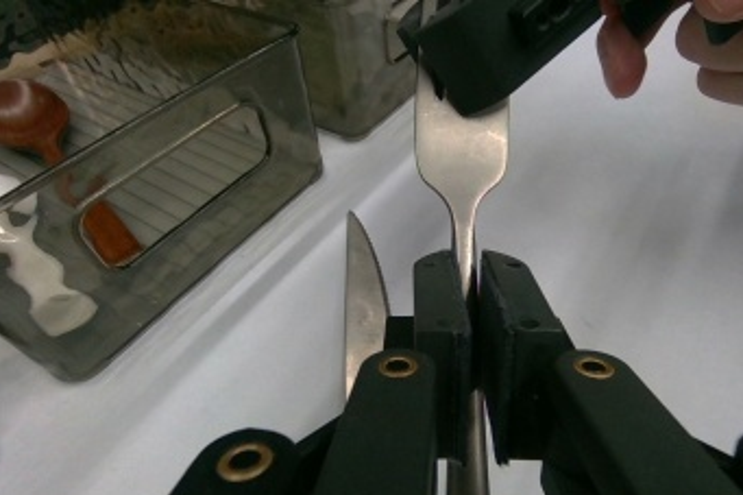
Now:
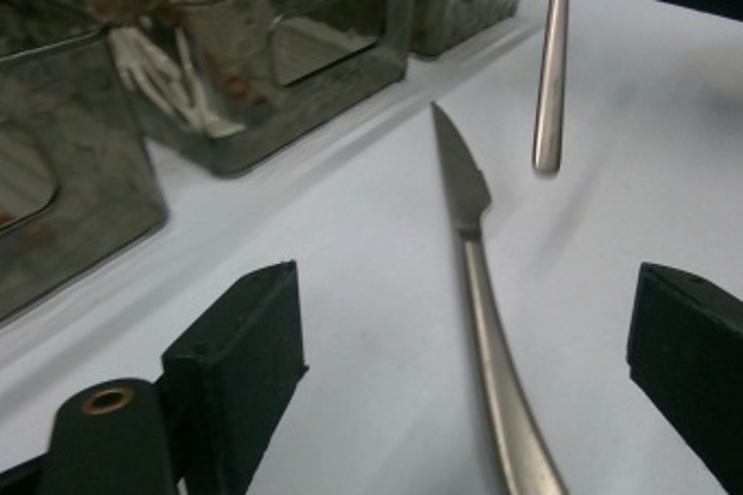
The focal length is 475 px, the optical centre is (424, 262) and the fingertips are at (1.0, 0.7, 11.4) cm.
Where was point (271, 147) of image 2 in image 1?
[136, 325]
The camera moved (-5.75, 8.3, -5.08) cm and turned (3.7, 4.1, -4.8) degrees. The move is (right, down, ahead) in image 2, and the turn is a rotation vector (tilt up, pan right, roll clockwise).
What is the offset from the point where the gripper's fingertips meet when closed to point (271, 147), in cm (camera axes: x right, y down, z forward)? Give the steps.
In image 1: (136, 325)
Lens distortion: small
Corrected for the turn = (136, 325) rotated by (-3.7, -4.1, 4.8) degrees = (78, 333)
Shift in x = 78 - 271 = -193 px
Pixels from centre = 78 - 424 = -346 px
Depth = (focal length * move right - pixels from centre * move ahead) / shift = (475 * (-5.75) - (-346) * (-5.08)) / (-193) = (-2731.25 - 1757.68) / (-193) = -4488.93 / (-193) = 23.3 cm
Right of the camera = (x - centre x) * depth / focal length = (271 - 424) * 23.3 / 475 = -7.5 cm
Down from the camera = (y - centre y) * depth / focal length = (147 - 262) * 23.3 / 475 = -5.6 cm
From the fingertips = (right, down, depth) - fingertips = (-7.5, -5.6, 23.3) - (1.0, 0.7, 11.4) = (-8.5, -6.3, 11.9) cm
Between the fingers? no
